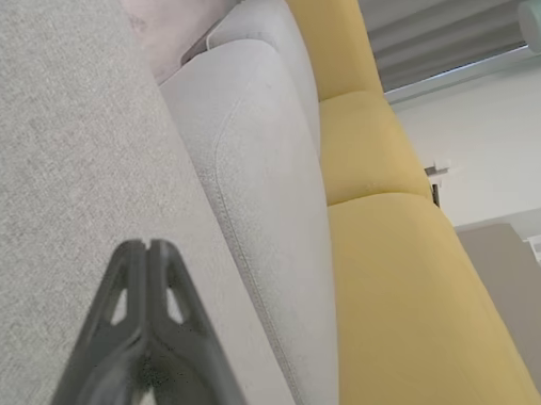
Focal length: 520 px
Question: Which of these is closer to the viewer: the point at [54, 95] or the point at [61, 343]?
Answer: Pretty sure it's the point at [61, 343].

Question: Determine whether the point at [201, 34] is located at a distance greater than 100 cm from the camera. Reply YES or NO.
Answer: YES.

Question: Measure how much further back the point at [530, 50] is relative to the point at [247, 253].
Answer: 289.9 cm.

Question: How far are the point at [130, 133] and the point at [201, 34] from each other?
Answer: I'd say 206.6 cm.

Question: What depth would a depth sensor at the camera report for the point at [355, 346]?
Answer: Somewhere near 115.0 cm.

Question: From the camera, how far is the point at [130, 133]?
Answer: 28.4 cm from the camera.

